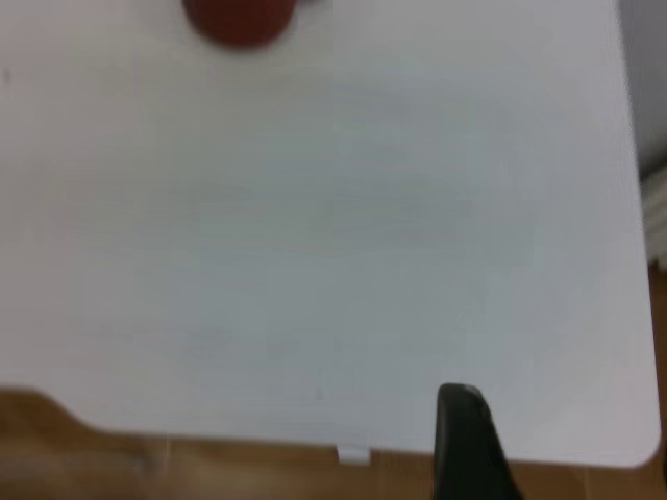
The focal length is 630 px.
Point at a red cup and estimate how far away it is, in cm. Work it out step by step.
Position in the image: (235, 23)
Edges: (192, 23), (289, 23)
Size in the image = 289 - 192 = 97 px
True size ≈ 8.0 cm
Distance = focal length · true size / size in the image = 630 · 8.0 / 97 = 52.0 cm
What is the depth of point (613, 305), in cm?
49.8
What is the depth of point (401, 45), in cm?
55.3
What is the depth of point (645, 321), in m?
0.497
